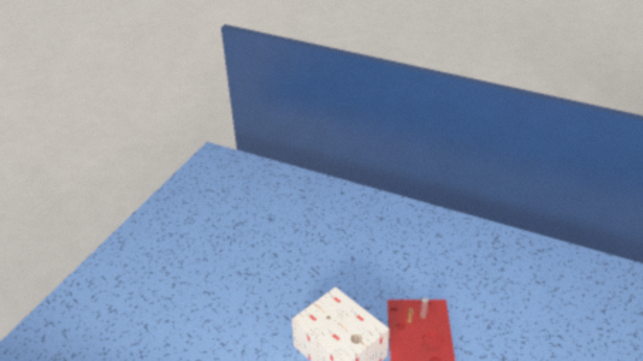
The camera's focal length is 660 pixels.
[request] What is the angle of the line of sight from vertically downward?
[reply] about 51°
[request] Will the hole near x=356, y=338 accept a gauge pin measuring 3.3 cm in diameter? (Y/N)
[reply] N
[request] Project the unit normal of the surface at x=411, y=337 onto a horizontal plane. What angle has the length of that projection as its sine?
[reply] about 1°
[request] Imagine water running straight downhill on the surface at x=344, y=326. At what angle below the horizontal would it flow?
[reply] about 0°
